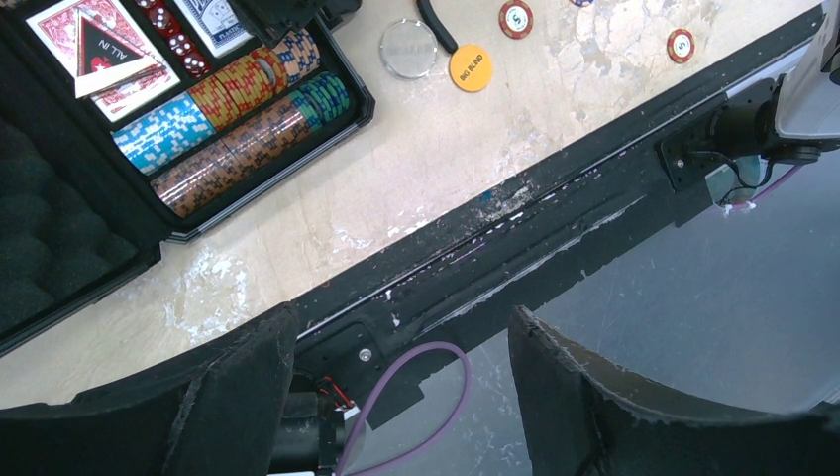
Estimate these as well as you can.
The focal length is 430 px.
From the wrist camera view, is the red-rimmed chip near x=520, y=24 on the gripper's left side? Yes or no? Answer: No.
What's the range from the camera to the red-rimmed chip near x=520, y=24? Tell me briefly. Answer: From the viewpoint of this photo, the red-rimmed chip near x=520, y=24 is 46.0 centimetres away.
